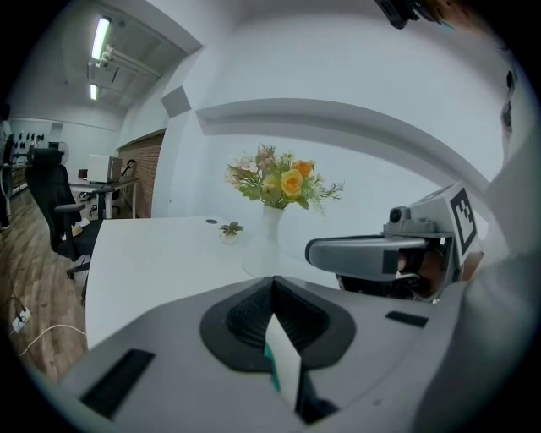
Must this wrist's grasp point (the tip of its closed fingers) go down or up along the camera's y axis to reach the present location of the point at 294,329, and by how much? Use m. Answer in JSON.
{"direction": "down", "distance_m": 0.034}

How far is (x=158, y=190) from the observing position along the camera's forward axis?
0.933 metres

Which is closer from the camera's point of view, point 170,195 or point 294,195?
point 294,195

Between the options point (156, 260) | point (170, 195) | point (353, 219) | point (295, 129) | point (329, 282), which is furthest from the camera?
point (170, 195)

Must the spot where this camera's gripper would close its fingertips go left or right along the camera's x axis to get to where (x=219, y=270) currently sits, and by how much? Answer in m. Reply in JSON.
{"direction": "left", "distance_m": 0.150}

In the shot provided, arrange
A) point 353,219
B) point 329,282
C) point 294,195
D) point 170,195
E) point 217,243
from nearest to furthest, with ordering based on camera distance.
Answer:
point 294,195, point 329,282, point 217,243, point 353,219, point 170,195

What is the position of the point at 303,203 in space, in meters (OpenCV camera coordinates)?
(0.086, -0.029, 0.327)

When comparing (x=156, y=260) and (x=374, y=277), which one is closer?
(x=374, y=277)

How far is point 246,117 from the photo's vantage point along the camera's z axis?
2.430ft

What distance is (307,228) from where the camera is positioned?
0.648 metres

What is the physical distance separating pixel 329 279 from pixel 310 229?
0.926 ft

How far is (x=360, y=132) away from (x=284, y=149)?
0.413m

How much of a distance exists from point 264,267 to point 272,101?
760mm

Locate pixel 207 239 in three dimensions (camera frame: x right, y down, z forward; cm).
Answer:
(-24.7, 9.9, 46.4)

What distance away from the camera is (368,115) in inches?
15.53

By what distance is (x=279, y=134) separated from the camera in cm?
66.8

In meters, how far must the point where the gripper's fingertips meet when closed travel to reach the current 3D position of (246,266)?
0.264

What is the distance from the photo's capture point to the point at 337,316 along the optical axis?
0.158 feet

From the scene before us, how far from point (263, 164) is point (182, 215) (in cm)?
101.3

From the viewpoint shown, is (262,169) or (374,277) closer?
(374,277)

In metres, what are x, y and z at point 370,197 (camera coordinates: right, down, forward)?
(0.475, -0.081, 0.516)

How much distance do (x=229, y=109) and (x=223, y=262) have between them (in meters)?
0.911

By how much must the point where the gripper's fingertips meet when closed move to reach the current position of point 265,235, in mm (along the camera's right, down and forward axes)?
(-23, 1, 217)

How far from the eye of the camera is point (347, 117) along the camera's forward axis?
1.537ft

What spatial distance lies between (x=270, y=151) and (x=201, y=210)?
0.873 meters

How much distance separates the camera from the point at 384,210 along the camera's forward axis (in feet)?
1.622

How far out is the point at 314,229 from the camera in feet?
2.085
